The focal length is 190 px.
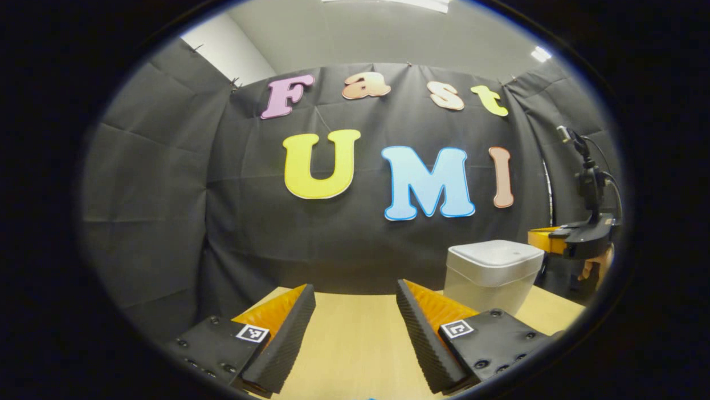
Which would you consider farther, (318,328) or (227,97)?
(227,97)

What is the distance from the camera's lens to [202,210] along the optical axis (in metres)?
0.760

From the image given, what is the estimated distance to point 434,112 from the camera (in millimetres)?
803

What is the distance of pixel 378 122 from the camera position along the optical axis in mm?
807

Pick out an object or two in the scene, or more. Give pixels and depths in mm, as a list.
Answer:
- white desktop bin (492, 274): 272 mm

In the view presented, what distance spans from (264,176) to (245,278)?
23.98 inches

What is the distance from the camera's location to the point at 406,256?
2.423 feet

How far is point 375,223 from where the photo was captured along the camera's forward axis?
75.7 centimetres

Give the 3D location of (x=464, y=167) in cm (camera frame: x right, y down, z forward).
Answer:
(52.9, -18.2, 76.0)

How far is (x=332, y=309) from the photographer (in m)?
0.594

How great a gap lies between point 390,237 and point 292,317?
699mm

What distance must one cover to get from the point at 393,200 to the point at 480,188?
0.470 metres

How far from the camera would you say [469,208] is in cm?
73.4

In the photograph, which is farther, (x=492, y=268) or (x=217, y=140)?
(x=217, y=140)

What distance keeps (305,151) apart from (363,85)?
551mm

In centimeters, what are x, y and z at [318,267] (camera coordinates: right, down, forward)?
(-16.0, 34.2, 74.7)

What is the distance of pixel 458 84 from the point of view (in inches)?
32.43

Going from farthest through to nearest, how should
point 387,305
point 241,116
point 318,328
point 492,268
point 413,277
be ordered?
point 241,116 → point 413,277 → point 387,305 → point 318,328 → point 492,268
